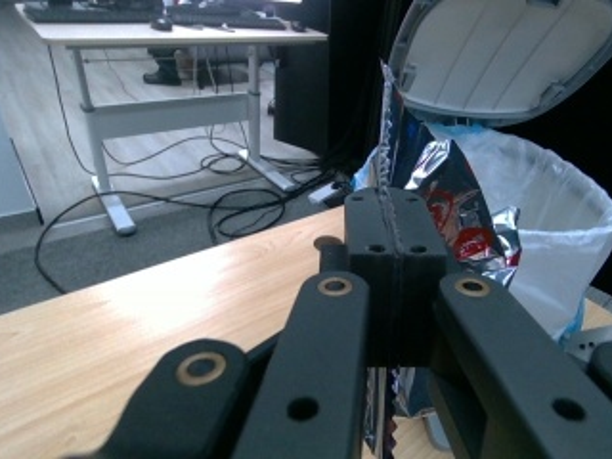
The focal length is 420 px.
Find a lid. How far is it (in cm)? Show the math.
Position in the image: (492, 58)
Edges: (389, 63), (605, 63)
Size in pixels = 605 - 389 = 216 px
Physical size ≈ 19.3 cm
Distance = focal length × physical size / size in pixels = 420 × 19.3 / 216 = 37.5 cm
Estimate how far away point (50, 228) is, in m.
1.596
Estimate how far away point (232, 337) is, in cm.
48.0
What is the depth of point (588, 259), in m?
0.293
